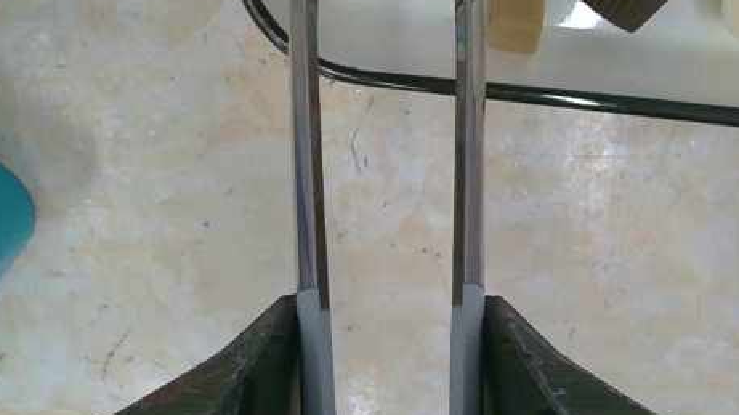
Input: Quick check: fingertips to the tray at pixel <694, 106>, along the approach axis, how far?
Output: 9.4 cm
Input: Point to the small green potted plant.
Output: I don't see a small green potted plant.
